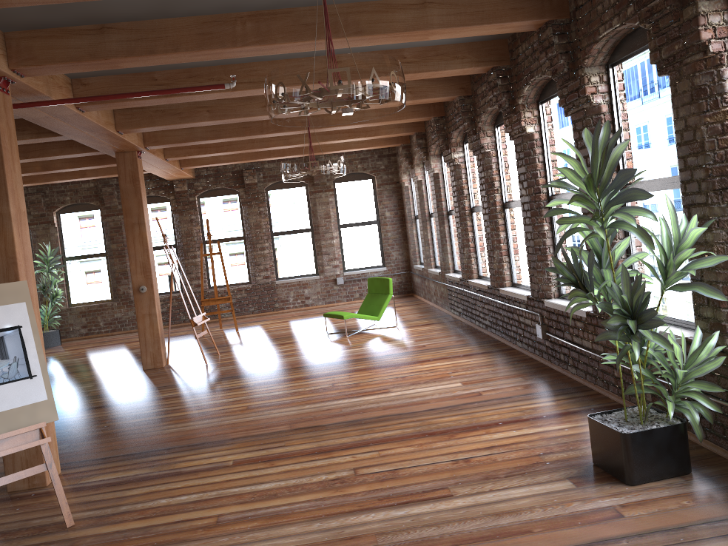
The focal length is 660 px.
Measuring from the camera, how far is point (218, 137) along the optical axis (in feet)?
30.3

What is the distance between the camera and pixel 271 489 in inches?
173

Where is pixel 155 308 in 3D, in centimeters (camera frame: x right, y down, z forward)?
(-294, 49, 928)

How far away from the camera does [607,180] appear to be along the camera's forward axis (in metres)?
3.69

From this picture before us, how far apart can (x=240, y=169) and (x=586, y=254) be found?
10.9m

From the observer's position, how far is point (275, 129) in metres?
9.31

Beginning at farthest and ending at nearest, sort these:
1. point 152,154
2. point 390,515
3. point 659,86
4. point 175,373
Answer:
point 152,154 → point 175,373 → point 659,86 → point 390,515

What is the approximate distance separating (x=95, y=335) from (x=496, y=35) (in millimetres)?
10845

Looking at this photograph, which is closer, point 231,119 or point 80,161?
point 231,119

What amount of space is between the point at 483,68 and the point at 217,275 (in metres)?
9.05

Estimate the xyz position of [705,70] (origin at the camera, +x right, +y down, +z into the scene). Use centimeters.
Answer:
(199, -118, 377)

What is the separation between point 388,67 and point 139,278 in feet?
22.2

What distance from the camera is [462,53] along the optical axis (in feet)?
21.6

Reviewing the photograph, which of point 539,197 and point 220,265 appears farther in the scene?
point 220,265

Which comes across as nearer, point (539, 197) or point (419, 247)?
point (539, 197)

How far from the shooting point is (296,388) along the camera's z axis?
7165 millimetres

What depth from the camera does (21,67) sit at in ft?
15.7

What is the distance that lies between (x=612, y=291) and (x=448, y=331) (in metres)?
5.83

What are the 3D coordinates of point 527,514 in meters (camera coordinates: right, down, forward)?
(0.89, 1.31, 3.62)

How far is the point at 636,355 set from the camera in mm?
3641

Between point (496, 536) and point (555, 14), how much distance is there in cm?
393

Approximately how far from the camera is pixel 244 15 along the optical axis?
4918 millimetres

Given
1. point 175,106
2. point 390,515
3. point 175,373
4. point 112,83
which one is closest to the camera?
point 390,515
